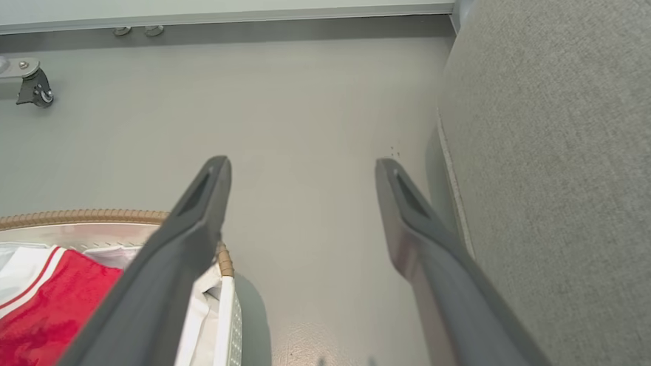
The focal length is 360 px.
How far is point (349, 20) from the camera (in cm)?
71.4
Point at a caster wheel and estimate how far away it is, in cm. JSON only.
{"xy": [38, 89], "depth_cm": 61.1}
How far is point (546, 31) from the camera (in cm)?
22.4
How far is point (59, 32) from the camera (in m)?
0.783
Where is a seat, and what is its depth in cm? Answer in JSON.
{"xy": [615, 132], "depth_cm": 17.0}
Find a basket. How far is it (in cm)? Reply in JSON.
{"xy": [38, 219], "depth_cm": 33.6}
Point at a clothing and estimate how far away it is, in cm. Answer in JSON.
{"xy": [31, 309], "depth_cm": 31.4}
